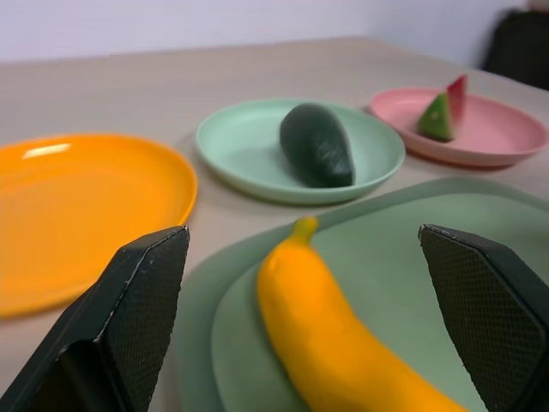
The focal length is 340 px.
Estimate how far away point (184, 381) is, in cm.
14.3
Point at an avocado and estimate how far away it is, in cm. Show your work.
Location: (313, 139)
Opposite edges: (285, 154), (346, 140)
Size in pixels = √((346 - 285)² + (154 - 140)²) = 63 px
Physical size ≈ 5.2 cm
Distance from the camera = focal length · physical size / size in pixels = 340 · 5.2 / 63 = 28.1 cm
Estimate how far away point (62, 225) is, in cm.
22.9
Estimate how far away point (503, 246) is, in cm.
7.6
